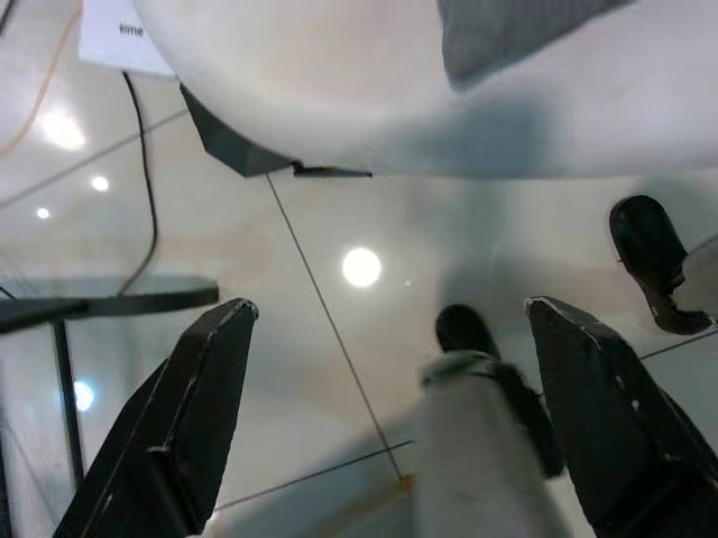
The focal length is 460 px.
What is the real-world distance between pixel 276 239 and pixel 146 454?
2.209 feet

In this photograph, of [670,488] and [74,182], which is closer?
[670,488]

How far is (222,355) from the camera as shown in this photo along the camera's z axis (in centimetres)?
8.8

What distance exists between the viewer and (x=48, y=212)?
31.60 inches

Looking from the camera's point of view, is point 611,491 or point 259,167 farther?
point 259,167

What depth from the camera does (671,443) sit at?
6.6cm

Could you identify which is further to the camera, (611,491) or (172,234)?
(172,234)

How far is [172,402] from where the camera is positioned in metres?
0.073

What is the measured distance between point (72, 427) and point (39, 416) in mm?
66

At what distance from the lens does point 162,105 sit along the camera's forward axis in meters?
0.752

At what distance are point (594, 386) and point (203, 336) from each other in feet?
0.236

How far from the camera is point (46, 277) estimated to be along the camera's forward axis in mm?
792

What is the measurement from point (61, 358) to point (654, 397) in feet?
2.974

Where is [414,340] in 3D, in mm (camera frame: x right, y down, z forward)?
(79, 109, 686)

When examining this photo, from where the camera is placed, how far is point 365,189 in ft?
2.304

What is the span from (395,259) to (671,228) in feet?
1.250

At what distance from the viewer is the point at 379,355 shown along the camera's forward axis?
2.281 ft

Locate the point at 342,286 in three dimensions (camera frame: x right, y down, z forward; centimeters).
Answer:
(-3.0, 2.9, 70.8)

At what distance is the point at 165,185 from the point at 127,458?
0.769 m

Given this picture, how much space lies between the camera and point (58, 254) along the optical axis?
2.618 ft

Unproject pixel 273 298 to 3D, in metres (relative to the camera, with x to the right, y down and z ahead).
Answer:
(-0.141, 0.049, 0.728)
